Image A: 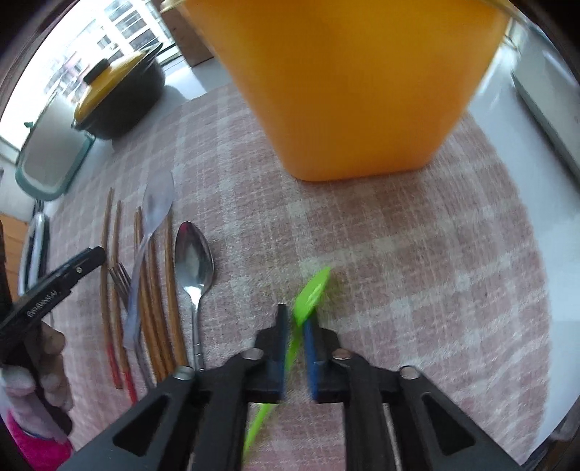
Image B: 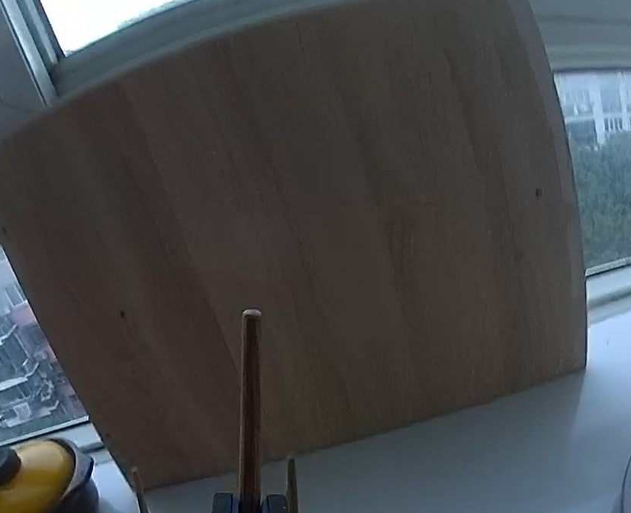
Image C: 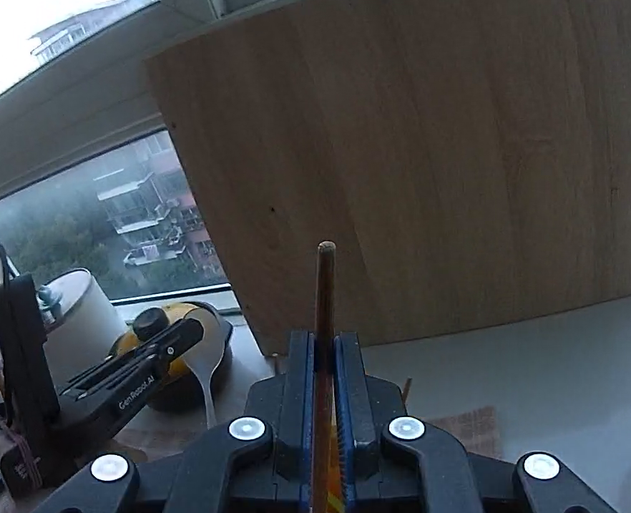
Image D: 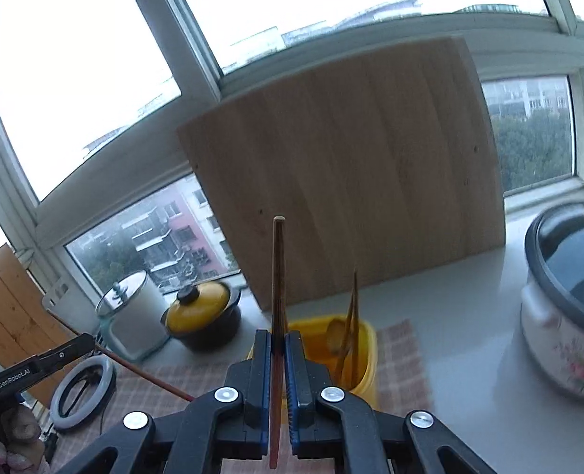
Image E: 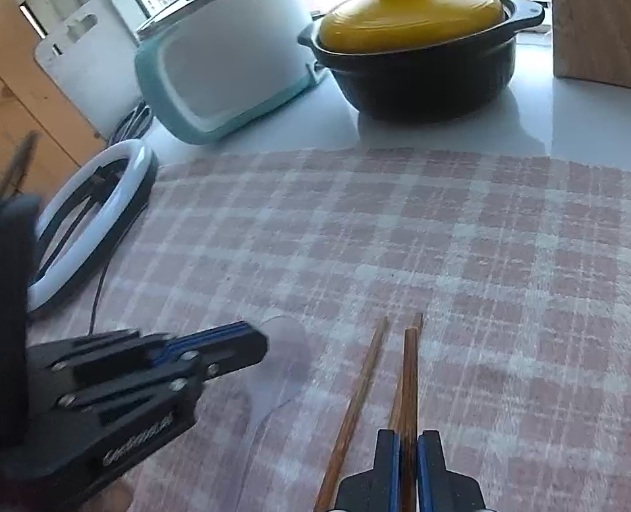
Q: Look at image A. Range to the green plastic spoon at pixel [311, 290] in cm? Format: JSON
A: {"result_cm": 11.9}
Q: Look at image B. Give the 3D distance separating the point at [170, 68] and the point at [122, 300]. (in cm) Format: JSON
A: {"result_cm": 21.6}
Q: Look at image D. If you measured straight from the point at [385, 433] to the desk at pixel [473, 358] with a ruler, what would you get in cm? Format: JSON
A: {"result_cm": 37.3}
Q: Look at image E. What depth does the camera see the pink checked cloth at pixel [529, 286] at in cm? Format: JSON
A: {"result_cm": 18.7}
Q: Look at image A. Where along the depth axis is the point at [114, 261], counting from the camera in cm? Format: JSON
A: {"result_cm": 17.2}
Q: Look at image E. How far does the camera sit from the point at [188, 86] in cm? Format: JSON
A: {"result_cm": 34.9}
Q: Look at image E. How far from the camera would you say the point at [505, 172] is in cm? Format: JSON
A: {"result_cm": 23.9}
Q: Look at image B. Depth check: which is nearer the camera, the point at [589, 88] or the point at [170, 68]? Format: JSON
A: {"result": "point at [170, 68]"}
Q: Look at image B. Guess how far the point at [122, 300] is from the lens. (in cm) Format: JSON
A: {"result_cm": 40.6}
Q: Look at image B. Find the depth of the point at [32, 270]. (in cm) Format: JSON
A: {"result_cm": 39.1}
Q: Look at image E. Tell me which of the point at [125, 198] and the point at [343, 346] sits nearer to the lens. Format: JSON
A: {"result": "point at [343, 346]"}
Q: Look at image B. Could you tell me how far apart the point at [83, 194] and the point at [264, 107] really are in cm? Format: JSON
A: {"result_cm": 17.3}
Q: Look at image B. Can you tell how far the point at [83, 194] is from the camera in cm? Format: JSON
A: {"result_cm": 38.0}
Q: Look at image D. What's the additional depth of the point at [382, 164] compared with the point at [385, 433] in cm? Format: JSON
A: {"result_cm": 40.2}
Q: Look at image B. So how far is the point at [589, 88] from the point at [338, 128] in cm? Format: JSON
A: {"result_cm": 38.4}
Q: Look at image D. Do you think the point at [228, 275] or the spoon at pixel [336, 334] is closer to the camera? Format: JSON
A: {"result": "spoon at pixel [336, 334]"}
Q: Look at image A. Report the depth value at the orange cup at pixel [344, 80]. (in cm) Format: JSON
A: {"result_cm": 6.0}
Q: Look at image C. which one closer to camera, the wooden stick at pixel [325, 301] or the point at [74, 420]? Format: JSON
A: {"result": "wooden stick at pixel [325, 301]"}
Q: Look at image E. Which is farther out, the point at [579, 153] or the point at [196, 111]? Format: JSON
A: {"result": "point at [196, 111]"}
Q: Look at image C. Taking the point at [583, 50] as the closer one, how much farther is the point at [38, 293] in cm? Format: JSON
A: {"result_cm": 25.5}
